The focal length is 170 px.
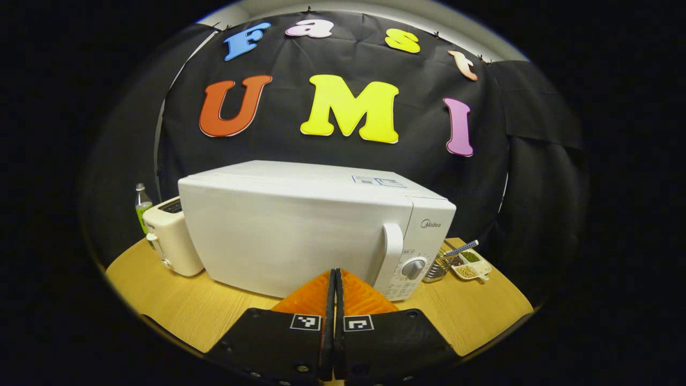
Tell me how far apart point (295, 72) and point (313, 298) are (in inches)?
29.40

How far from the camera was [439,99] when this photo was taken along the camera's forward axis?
0.55 metres

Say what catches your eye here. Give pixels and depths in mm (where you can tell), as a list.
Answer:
- bottle [142, 207]
- handle [393, 251]: 191 mm
- white microwave [300, 235]: 204 mm
- wooden table [471, 316]
- cream toaster [168, 235]

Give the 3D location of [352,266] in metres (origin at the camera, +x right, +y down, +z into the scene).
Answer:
(0.015, 0.115, 0.227)

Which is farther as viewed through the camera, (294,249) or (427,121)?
(427,121)

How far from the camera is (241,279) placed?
235 mm

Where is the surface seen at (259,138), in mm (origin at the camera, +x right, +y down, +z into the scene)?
(-290, -228, 526)

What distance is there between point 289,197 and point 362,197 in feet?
0.28

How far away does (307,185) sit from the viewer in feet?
0.69

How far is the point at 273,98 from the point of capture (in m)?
0.50

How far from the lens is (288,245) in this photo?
0.21 meters

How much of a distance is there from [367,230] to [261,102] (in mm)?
617

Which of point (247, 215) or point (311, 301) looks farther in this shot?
point (247, 215)

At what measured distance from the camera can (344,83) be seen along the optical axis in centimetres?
51.8

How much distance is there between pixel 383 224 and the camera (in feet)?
0.68

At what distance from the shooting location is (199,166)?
497 mm

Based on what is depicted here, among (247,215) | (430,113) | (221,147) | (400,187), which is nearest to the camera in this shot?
(247,215)

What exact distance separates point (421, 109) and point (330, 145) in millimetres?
416
